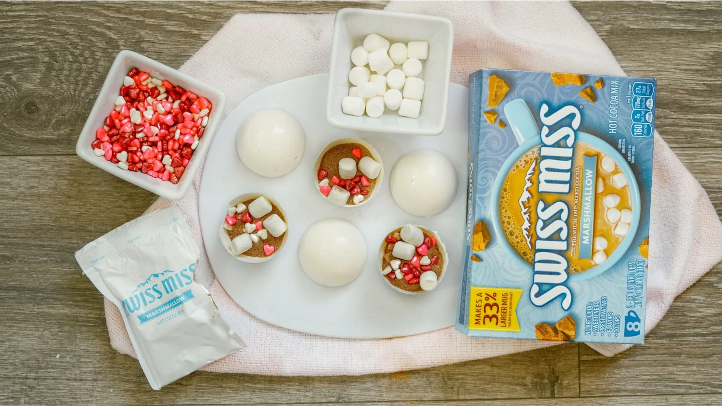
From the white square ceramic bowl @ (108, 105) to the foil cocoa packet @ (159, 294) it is 14 centimeters.
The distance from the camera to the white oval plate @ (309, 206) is 49 centimeters.
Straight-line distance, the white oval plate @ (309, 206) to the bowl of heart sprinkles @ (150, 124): 13 centimeters.
